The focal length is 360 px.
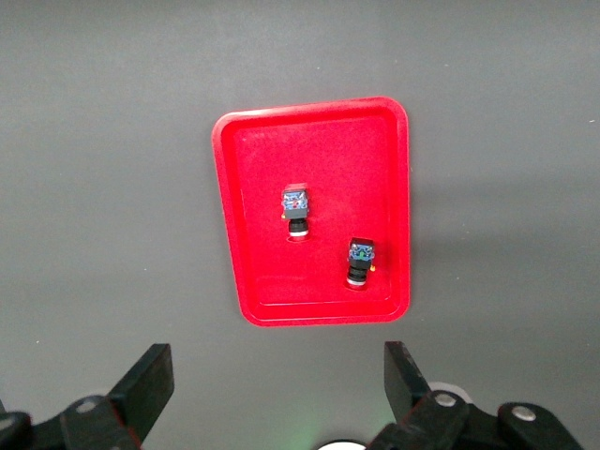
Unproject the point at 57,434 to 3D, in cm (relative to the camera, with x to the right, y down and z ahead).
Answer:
(-6.8, 5.7, 10.0)

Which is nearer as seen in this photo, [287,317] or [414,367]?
[414,367]

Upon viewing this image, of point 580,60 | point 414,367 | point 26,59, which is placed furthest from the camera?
point 26,59

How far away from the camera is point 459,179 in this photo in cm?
51.8

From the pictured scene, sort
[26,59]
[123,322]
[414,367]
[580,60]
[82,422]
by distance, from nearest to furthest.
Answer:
1. [82,422]
2. [414,367]
3. [580,60]
4. [26,59]
5. [123,322]

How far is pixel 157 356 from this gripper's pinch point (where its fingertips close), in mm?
54

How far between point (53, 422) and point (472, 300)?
579 millimetres

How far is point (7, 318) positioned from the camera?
2.166ft

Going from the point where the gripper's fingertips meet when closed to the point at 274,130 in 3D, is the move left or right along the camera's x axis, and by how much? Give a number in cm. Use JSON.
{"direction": "left", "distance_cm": 3.1}

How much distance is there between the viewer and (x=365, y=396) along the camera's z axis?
25.38 inches

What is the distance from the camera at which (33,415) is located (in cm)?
73.0

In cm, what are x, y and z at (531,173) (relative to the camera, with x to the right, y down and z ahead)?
(32.1, -7.7, 50.6)

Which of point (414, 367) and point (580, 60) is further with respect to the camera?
point (580, 60)

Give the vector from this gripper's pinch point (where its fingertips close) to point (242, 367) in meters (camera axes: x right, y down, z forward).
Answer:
(-0.098, 0.185, 0.484)

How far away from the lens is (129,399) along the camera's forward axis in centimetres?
11.6

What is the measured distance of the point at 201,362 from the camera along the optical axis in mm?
653

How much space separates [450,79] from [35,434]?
0.531 meters

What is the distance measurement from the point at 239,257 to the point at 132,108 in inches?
10.58

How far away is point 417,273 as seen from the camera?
1.856 ft

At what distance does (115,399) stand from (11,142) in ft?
2.035

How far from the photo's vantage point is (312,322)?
57.9 cm

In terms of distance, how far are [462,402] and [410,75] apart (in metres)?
0.466

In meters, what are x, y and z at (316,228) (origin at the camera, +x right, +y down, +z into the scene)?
(0.021, -0.001, 0.558)

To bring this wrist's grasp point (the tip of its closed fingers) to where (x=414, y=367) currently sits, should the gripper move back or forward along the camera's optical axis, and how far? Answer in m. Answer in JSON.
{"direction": "back", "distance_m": 0.037}

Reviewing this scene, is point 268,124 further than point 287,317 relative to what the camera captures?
No

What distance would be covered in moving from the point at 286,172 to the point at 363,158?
113 mm

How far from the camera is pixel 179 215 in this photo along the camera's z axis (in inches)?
22.46
